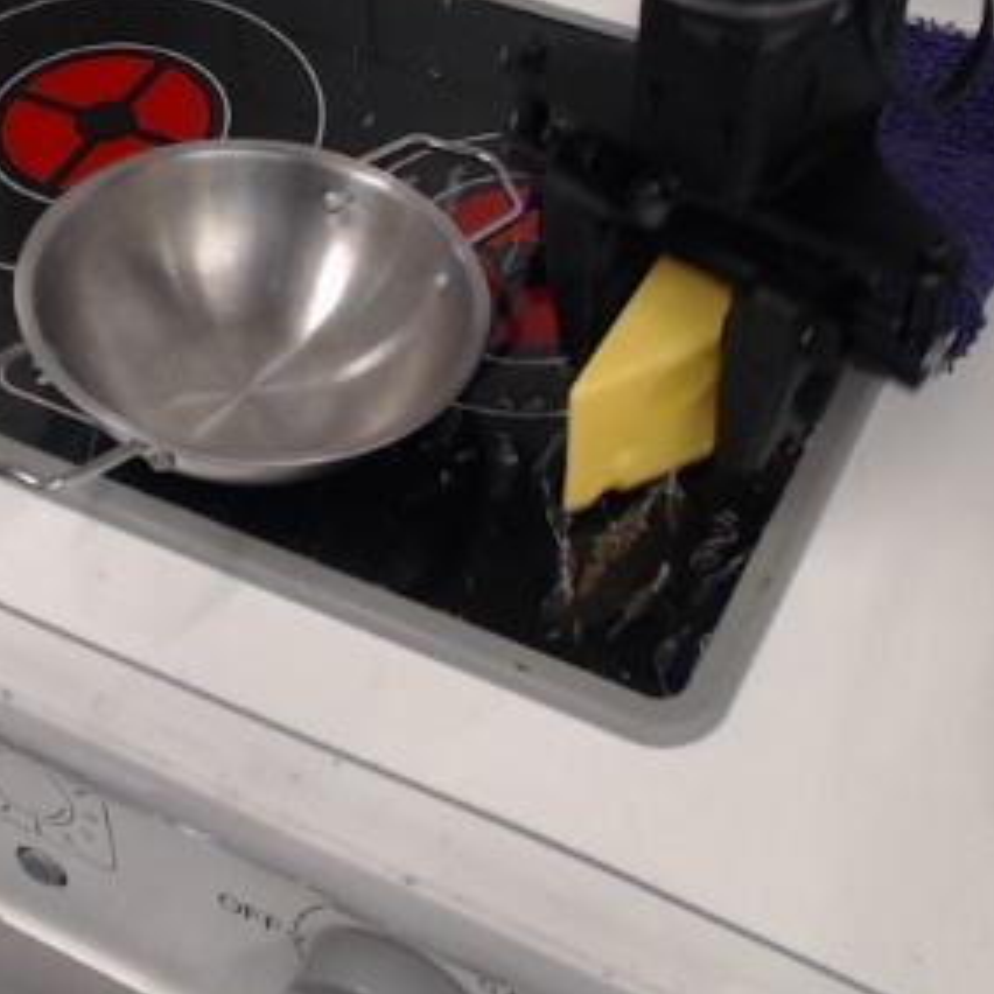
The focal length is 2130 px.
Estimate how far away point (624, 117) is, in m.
0.403
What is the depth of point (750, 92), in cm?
37.1
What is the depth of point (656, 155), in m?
0.395
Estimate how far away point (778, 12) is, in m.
0.356
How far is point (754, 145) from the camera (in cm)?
37.8
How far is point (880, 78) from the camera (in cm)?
40.0
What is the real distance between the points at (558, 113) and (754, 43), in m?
0.076
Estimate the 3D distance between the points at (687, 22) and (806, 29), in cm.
2.1
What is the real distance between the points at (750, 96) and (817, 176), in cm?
2.6
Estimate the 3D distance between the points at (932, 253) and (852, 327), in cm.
2.5
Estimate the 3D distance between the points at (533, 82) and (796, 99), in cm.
6.5
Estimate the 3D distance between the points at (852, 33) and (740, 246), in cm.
4.6
